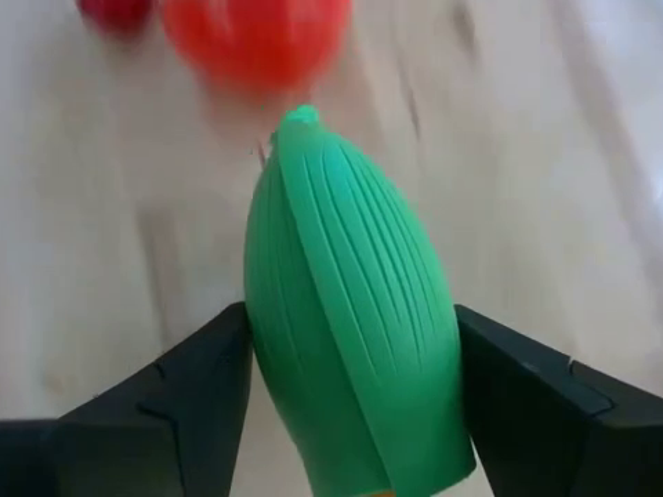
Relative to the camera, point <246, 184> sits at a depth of 151 millimeters.
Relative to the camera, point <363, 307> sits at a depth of 84 millimeters.
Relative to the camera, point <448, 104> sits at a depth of 163 millimeters.
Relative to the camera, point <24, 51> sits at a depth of 149 millimeters.
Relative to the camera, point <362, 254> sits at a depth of 86 millimeters.
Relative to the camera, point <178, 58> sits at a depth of 155 millimeters.
